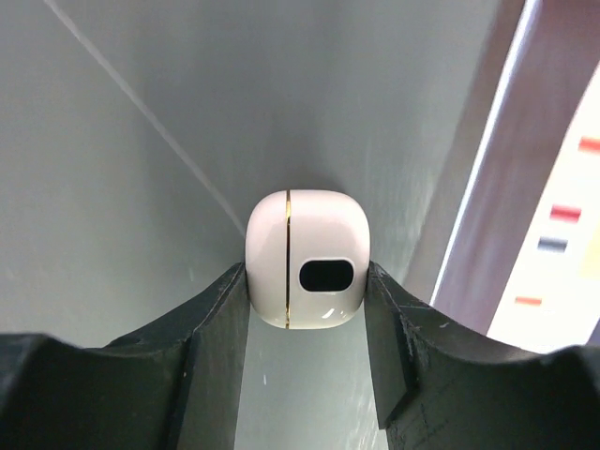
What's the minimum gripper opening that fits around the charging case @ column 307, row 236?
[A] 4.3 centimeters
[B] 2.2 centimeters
A
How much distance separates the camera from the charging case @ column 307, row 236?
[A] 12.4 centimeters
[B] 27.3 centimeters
A
